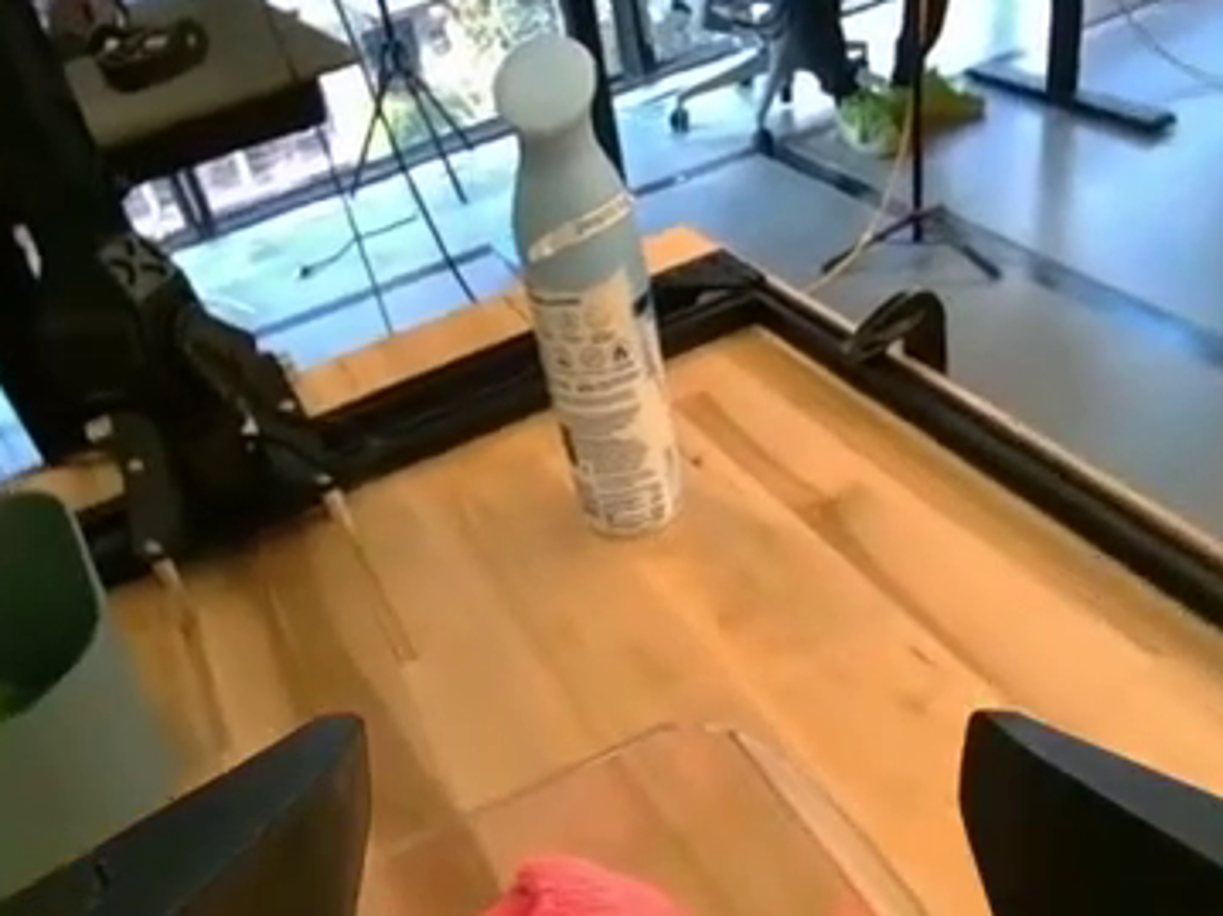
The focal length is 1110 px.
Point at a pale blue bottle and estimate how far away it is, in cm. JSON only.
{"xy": [574, 223], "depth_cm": 49.6}
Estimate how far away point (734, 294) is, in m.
0.76
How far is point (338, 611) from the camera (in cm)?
60.7
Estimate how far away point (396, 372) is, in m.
0.81
